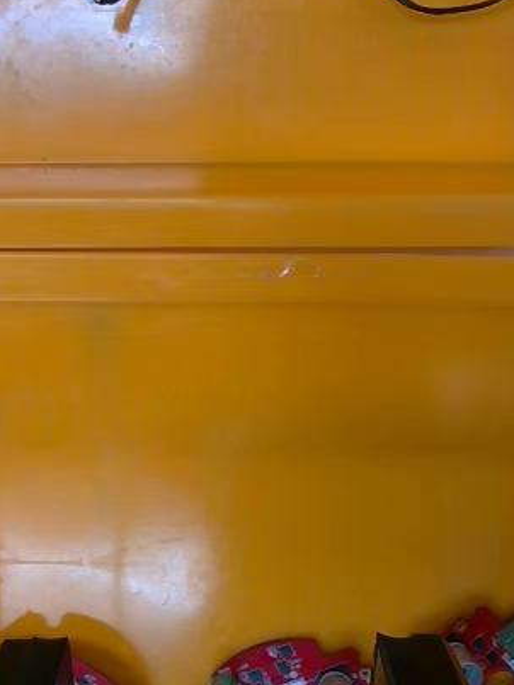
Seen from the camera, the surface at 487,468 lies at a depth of 11 in.
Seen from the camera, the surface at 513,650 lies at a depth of 12 in.
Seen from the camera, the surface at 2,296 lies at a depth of 8 in.
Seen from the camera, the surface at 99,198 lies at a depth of 7 in.
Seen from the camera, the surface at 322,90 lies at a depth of 9 in.
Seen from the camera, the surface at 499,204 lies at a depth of 7 in.
